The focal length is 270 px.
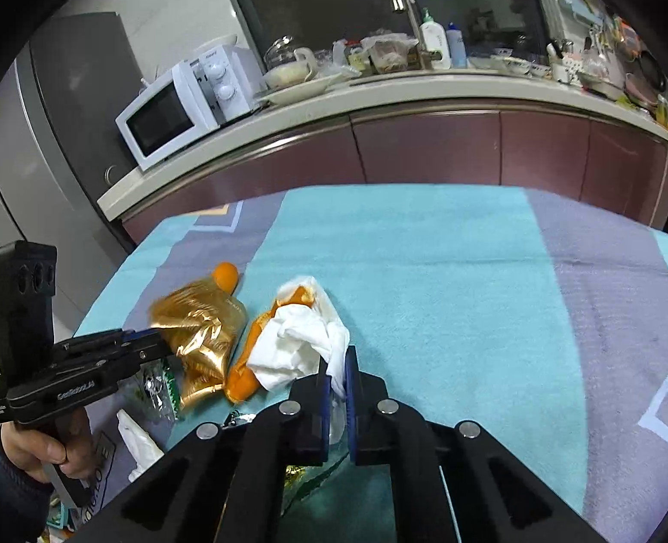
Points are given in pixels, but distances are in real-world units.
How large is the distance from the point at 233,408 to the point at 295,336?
0.218 ft

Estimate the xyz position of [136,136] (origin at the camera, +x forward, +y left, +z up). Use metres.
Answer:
(0.590, 0.628, 0.449)

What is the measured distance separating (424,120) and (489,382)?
525 millimetres

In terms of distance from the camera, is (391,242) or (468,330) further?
(391,242)

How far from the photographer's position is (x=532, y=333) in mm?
112

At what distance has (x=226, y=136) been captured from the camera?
49.5 cm

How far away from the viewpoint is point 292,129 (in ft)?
1.637

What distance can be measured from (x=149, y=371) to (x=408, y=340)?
6.70 inches

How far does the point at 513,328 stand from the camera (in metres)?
0.119

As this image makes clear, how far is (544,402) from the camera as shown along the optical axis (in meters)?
0.086

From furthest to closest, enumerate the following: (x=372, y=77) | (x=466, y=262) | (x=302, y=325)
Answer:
(x=372, y=77) → (x=466, y=262) → (x=302, y=325)

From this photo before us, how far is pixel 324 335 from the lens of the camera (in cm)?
11.9

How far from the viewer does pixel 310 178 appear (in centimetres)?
55.9

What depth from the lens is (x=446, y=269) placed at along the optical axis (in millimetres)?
162

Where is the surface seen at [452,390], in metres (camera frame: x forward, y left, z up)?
(0.109, -0.058, -0.057)

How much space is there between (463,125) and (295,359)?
0.579 meters

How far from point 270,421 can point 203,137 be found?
77.3 centimetres

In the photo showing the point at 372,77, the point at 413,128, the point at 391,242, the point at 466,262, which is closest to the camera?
the point at 466,262

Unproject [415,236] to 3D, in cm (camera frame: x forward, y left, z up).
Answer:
(19.2, -6.1, 2.7)

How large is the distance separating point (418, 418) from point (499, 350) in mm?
77

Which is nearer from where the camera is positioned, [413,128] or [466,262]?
[466,262]

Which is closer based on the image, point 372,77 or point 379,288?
point 379,288

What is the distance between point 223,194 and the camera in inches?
22.82
